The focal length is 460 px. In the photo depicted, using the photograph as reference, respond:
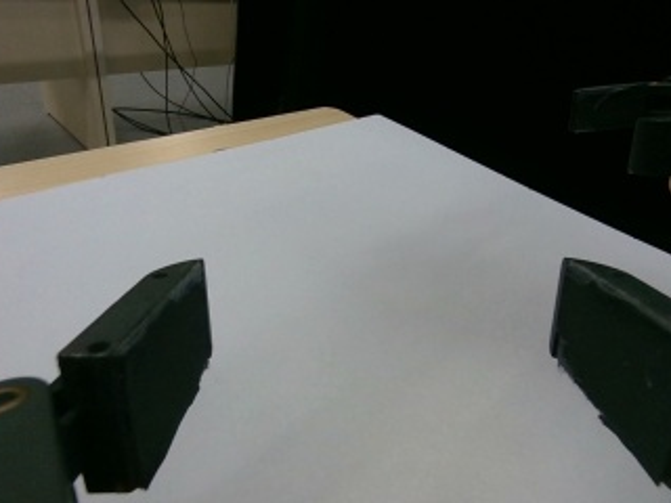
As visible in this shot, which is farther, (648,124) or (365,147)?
(365,147)

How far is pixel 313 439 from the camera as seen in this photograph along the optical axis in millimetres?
251

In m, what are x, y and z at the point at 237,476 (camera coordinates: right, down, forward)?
(-0.049, 0.113, 0.229)

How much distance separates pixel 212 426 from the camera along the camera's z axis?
0.248 metres

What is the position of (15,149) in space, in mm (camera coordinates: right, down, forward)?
(-1216, -387, 1748)

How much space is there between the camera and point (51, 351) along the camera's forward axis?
271 mm

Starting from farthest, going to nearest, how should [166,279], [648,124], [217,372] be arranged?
[217,372] → [648,124] → [166,279]

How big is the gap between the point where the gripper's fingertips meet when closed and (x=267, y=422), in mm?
174

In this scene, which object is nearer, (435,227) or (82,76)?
(435,227)

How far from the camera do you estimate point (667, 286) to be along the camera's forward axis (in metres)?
0.428

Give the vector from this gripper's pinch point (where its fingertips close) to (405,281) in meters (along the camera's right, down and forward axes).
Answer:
(0.046, 0.018, 0.262)

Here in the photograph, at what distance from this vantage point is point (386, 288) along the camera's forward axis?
0.365 metres

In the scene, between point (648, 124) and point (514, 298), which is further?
point (514, 298)

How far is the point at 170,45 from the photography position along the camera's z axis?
1652 mm

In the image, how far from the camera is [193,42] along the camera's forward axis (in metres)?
1.707

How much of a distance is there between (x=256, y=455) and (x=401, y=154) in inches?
17.19

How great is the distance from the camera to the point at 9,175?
44.5 cm

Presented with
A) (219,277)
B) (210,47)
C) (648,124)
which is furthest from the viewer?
(210,47)

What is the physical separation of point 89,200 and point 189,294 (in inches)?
14.89

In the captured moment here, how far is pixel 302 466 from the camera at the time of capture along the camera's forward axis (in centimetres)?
23.8

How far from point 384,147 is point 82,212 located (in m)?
0.362

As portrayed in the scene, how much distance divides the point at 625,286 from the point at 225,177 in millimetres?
424

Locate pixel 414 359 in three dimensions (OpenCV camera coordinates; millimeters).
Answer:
(54, 74, 309)

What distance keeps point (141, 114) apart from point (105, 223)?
1.942m

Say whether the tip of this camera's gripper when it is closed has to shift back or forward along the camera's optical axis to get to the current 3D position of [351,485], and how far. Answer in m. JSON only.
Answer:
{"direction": "forward", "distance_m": 0.121}

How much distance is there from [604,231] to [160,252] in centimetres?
45.9

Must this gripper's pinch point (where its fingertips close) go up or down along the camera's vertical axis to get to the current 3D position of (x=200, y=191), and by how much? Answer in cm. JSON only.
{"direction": "up", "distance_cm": 6.4}
